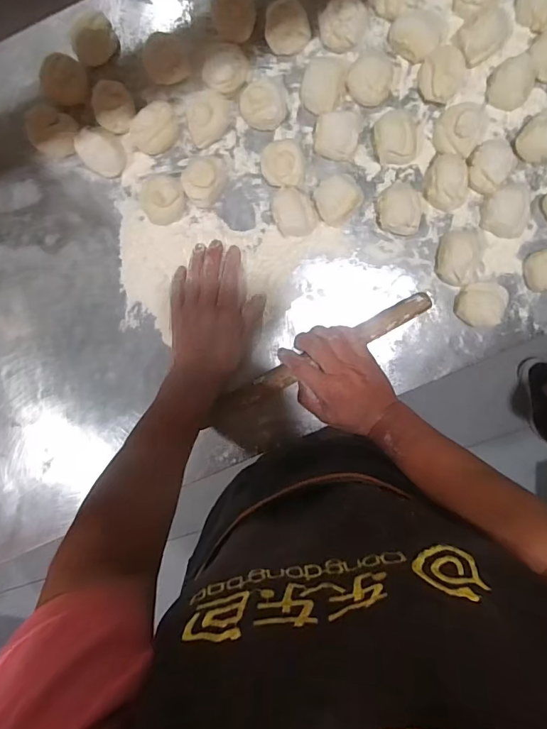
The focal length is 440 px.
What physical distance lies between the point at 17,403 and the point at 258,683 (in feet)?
1.509

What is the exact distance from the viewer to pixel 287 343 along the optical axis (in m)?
0.539

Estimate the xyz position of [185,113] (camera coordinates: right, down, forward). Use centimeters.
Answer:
(-10.4, -29.9, 50.7)

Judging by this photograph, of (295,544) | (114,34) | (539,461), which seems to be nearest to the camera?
(295,544)

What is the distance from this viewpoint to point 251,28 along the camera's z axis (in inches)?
19.16

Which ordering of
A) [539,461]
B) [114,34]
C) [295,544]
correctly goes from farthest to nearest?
[539,461] → [114,34] → [295,544]

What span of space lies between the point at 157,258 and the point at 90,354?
0.483ft

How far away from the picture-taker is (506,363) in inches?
50.26

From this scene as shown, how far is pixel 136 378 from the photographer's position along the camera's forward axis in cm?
55.3

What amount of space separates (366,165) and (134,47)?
311mm

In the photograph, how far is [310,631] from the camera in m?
0.252

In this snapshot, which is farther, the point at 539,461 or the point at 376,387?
the point at 539,461

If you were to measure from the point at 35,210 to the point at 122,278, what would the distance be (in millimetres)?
136

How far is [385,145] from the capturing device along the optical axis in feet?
1.597

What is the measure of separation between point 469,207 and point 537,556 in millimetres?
380

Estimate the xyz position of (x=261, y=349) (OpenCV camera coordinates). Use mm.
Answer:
(-14, -19, 539)

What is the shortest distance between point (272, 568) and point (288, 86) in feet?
1.676

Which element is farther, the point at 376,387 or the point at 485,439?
the point at 485,439

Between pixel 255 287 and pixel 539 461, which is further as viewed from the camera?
pixel 539 461

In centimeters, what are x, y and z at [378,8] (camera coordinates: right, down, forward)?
(12.0, -40.6, 48.0)

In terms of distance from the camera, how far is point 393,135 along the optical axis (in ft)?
1.570

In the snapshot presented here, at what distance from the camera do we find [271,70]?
1.659ft

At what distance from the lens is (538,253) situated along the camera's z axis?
0.504m
